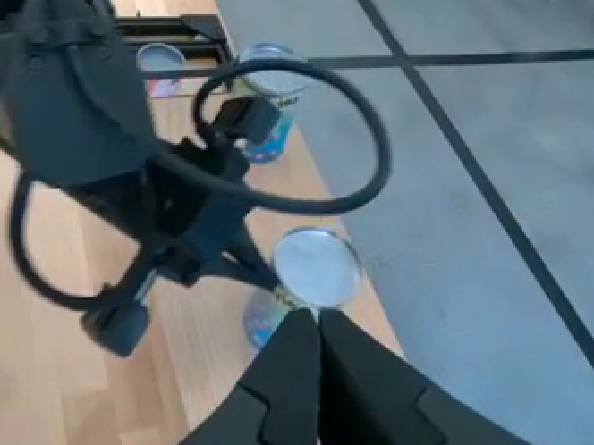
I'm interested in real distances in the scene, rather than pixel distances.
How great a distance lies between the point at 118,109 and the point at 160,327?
41.4cm

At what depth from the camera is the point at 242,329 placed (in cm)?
63.9

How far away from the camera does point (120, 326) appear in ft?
1.042

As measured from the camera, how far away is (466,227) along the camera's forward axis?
2045 millimetres

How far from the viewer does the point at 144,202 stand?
0.313 meters

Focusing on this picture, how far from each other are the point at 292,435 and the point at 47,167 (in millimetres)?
203

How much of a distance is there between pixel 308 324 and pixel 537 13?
3.535 metres

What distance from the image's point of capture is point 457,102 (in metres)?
2.498

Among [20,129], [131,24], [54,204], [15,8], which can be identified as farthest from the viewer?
[131,24]

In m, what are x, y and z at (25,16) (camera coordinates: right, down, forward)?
(-0.108, -0.082, 0.223)

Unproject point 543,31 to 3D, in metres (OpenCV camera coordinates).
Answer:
(1.252, -0.981, 3.095)

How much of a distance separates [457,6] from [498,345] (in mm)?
1939

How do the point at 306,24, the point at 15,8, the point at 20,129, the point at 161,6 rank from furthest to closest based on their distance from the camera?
the point at 306,24
the point at 161,6
the point at 15,8
the point at 20,129

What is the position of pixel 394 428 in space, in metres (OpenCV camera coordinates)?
(0.011, 0.023, 0.064)

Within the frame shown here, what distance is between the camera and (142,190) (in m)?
0.305

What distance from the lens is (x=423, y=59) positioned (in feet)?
8.722

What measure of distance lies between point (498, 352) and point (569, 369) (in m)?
0.239

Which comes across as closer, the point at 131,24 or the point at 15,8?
the point at 15,8

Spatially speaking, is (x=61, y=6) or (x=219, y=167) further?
(x=219, y=167)

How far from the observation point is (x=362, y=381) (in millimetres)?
76

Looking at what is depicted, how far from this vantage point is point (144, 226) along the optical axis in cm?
32.5

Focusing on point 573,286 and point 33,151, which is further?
point 573,286

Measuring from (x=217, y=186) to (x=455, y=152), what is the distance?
6.944 feet
